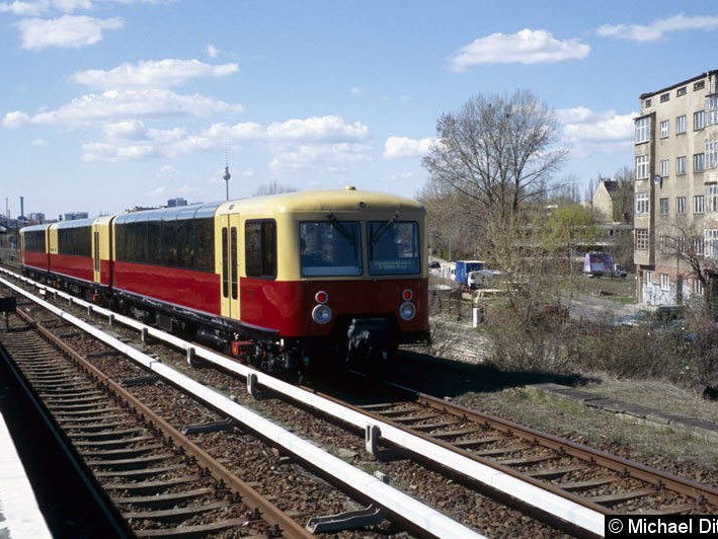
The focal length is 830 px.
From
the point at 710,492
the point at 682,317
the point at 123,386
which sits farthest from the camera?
the point at 682,317

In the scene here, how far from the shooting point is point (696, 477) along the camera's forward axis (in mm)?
7810

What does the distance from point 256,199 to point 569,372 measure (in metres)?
6.77

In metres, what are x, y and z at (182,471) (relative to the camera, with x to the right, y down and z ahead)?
(-1.76, 2.02, 8.31)

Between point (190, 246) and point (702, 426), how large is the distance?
9.82 m

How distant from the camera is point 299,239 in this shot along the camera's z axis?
469 inches

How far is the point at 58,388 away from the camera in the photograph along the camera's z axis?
13.3 metres

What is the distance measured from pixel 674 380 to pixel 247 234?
10188mm

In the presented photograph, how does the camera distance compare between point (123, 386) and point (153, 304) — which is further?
point (153, 304)

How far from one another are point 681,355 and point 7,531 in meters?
17.2

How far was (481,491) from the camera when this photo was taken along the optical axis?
7.49 metres

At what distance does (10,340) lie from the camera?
1989cm

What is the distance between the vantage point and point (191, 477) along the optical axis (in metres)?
7.96

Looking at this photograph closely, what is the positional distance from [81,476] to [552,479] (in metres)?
4.50

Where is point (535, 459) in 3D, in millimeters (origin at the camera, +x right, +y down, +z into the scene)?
(1786, 1924, 8463)

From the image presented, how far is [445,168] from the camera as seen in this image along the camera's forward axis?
2044 inches

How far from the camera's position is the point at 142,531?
6.62m

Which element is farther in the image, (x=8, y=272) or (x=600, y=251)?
(x=600, y=251)

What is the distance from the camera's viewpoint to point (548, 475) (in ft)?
26.1

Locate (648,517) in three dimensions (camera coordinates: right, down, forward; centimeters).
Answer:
(226, 194, 654)

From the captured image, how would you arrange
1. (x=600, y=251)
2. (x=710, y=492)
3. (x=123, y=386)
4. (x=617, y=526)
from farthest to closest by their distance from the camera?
(x=600, y=251) → (x=123, y=386) → (x=710, y=492) → (x=617, y=526)

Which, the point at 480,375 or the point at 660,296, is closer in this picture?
the point at 480,375

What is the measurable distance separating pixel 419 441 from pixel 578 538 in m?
1.98
